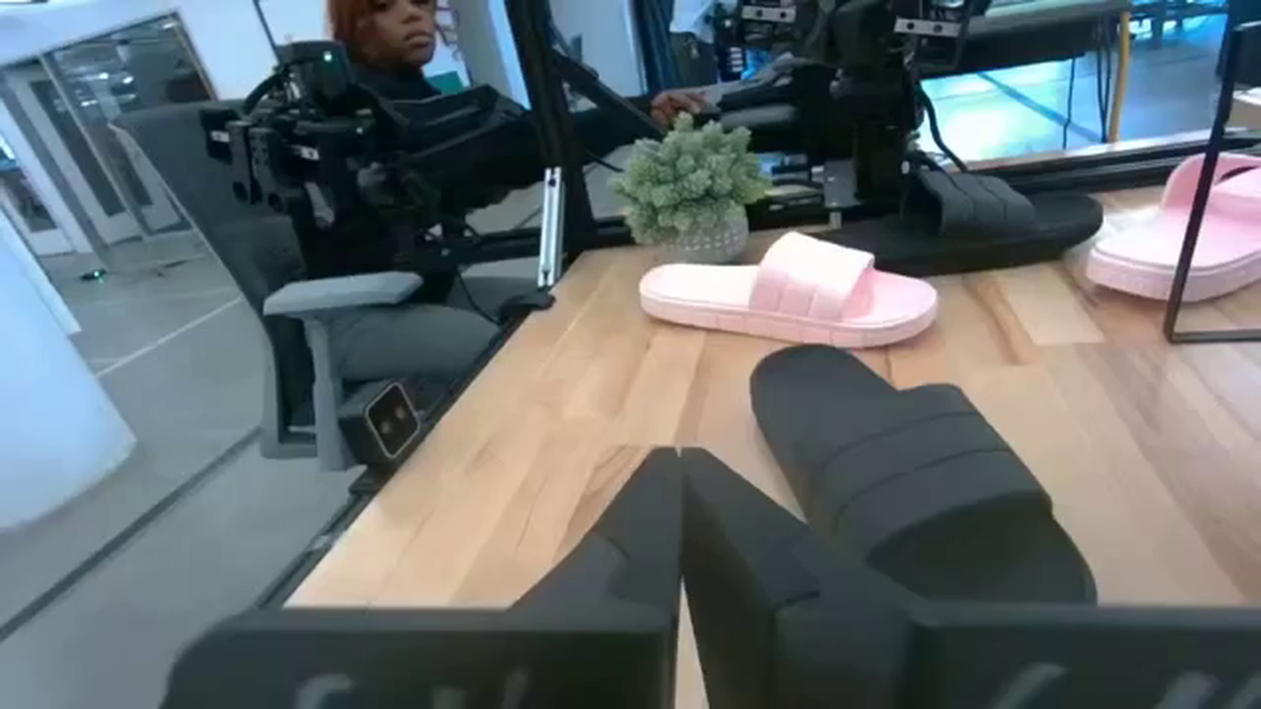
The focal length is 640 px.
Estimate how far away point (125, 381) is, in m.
2.860
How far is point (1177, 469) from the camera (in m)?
0.311
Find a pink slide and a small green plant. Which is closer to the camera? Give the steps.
Pink slide: at (812, 296), depth ≈ 47.9 cm
Small green plant: at (690, 184), depth ≈ 60.0 cm
Compare the depths: 47.9 < 60.0
Closer: pink slide
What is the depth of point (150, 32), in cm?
373.4
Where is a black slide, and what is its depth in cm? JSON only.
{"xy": [970, 225], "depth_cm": 53.4}
